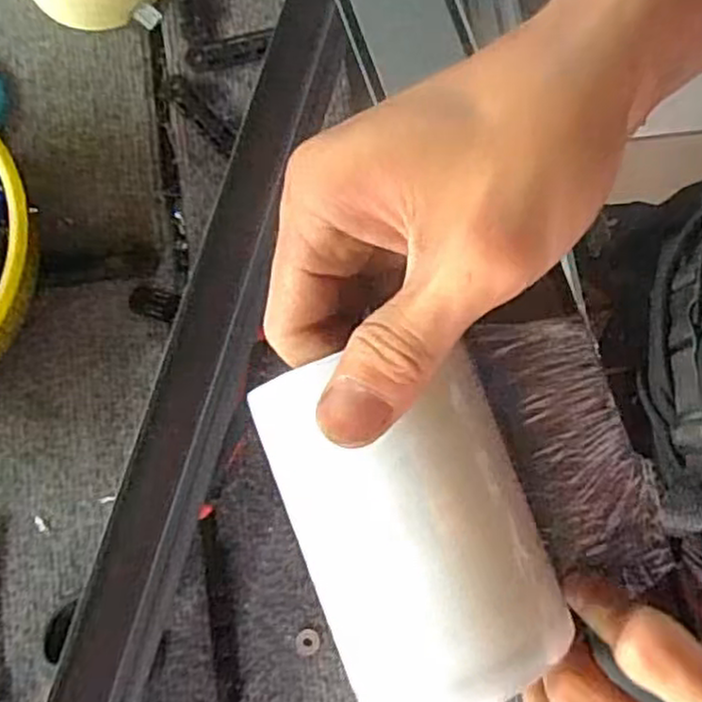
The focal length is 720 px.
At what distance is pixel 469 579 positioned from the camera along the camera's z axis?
202mm

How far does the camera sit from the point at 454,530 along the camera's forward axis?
8.10 inches

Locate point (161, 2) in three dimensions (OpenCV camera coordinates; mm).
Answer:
(-115, -222, 471)

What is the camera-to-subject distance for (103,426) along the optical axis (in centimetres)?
44.3

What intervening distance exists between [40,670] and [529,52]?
15.88 inches

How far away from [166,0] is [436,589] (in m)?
0.42

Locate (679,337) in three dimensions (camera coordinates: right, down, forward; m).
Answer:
(0.185, -0.008, 0.382)

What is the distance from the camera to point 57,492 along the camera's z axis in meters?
0.44

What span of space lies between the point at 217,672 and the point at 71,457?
5.73 inches

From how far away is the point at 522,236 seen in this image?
0.17m

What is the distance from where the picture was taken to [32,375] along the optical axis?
1.486 feet

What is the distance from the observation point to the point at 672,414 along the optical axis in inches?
15.24

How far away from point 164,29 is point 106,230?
0.433 ft

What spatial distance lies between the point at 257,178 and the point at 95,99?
117 millimetres

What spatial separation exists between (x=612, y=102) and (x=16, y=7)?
1.453ft

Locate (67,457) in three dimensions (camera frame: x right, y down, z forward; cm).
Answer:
(-15.6, 5.9, 44.3)

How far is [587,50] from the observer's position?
176 millimetres

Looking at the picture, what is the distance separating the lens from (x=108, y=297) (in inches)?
17.84

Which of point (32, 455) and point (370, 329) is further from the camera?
point (32, 455)

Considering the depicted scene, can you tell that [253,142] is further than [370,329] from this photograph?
Yes
